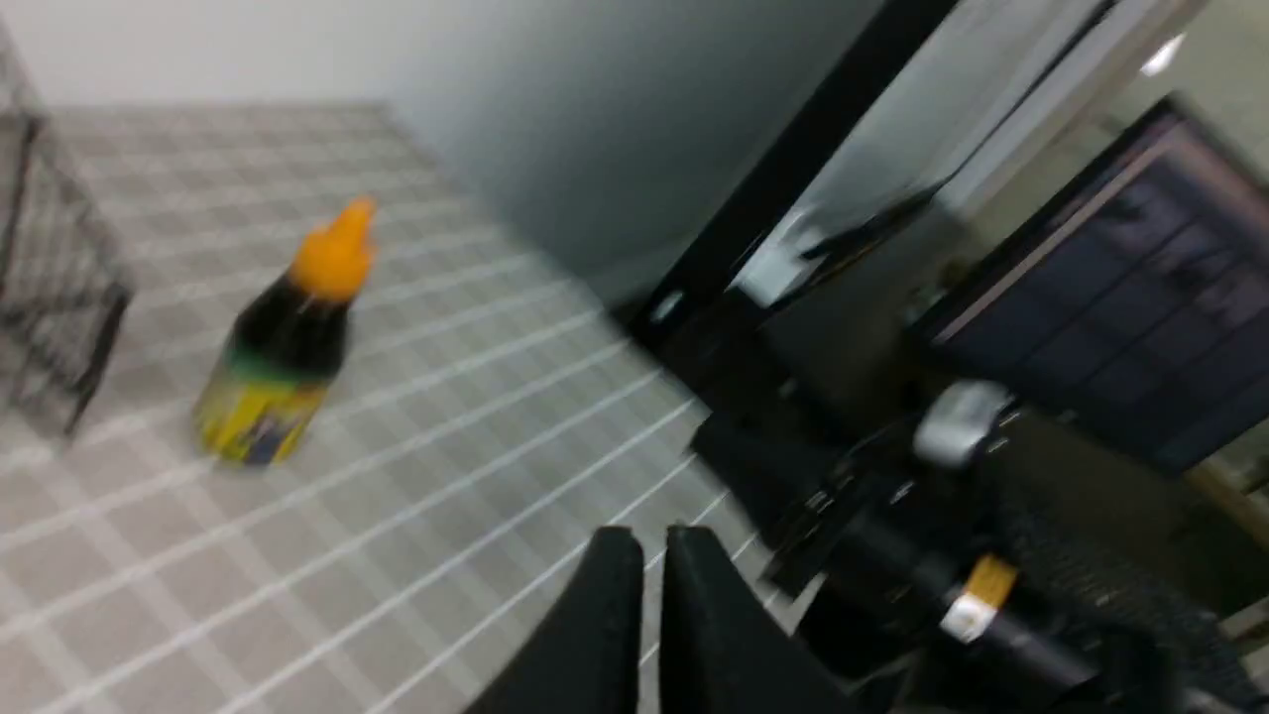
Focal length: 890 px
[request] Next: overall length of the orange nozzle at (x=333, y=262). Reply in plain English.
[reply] It comes to about 55 millimetres.
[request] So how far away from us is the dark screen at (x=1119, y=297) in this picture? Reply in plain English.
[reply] Roughly 1092 millimetres from the viewpoint.
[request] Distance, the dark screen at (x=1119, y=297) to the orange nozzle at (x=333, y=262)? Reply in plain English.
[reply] Around 987 millimetres.
